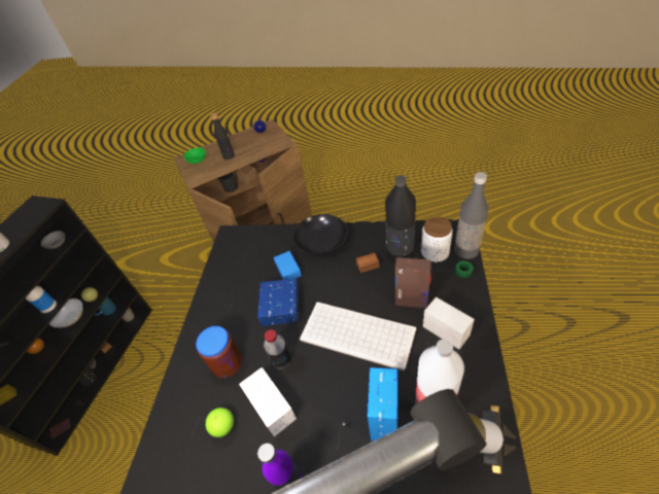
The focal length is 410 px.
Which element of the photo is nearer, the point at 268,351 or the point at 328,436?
the point at 328,436

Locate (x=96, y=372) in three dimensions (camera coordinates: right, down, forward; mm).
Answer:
(-1189, 638, 2071)

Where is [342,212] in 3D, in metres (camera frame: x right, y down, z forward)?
(0.084, -0.226, 2.664)

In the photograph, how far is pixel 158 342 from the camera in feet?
7.09

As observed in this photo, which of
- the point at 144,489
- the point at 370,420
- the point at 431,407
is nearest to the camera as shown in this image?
the point at 431,407

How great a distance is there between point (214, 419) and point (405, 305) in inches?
23.46

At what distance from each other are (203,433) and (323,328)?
16.02 inches

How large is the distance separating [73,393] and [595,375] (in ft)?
8.01

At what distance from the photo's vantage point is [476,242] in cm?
123.3

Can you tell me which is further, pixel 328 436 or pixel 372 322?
pixel 372 322

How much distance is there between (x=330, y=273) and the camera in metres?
1.32

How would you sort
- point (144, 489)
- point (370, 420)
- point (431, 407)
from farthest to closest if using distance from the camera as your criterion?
1. point (144, 489)
2. point (370, 420)
3. point (431, 407)

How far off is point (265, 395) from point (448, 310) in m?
0.52

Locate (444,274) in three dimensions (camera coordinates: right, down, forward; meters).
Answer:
(0.356, 0.085, 1.258)

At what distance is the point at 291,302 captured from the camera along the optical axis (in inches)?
47.13

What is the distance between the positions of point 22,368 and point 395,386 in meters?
1.72

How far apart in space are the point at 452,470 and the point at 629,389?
4.246ft

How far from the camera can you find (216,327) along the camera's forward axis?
1069 millimetres

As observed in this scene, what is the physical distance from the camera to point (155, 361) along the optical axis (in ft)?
6.83

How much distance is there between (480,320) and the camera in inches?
44.76

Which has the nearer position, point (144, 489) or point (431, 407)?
point (431, 407)

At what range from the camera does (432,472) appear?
901 millimetres

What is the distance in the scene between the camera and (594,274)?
211.7 centimetres
